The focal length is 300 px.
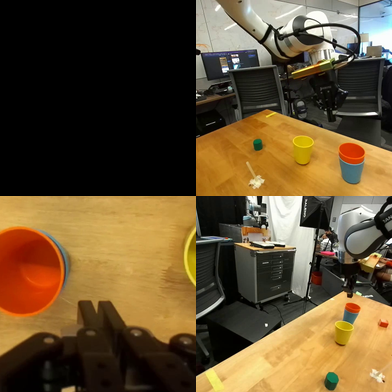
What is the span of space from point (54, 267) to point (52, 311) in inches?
2.20

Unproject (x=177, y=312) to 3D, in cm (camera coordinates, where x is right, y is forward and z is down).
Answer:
(8.5, 35.0, 2.0)

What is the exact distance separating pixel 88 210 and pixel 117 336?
8.93 inches

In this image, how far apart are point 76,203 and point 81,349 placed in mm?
255

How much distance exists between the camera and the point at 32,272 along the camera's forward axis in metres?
0.33

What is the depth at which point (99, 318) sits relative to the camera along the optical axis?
16.7 cm

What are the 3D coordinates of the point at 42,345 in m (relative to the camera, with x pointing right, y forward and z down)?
(-0.022, 0.114, 0.020)

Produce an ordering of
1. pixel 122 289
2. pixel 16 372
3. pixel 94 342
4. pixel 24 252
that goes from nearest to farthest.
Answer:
pixel 16 372 → pixel 94 342 → pixel 24 252 → pixel 122 289

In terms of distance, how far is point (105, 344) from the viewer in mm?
120

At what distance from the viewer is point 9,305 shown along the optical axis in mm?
262

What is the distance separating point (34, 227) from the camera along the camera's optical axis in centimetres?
34.1

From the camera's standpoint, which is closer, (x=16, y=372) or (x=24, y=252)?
(x=16, y=372)

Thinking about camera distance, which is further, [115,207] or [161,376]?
[115,207]

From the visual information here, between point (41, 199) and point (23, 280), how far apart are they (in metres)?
0.10

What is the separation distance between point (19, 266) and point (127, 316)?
13.6cm

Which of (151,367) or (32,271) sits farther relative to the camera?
(32,271)

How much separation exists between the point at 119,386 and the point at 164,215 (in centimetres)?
27.4

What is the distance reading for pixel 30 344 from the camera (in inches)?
4.52

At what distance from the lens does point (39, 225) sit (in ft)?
1.12

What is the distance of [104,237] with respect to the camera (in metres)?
0.34

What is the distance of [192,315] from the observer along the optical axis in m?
0.35

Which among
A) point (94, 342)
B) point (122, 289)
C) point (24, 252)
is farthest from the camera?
point (122, 289)

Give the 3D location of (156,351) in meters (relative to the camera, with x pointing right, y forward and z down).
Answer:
(0.021, 0.116, 0.021)
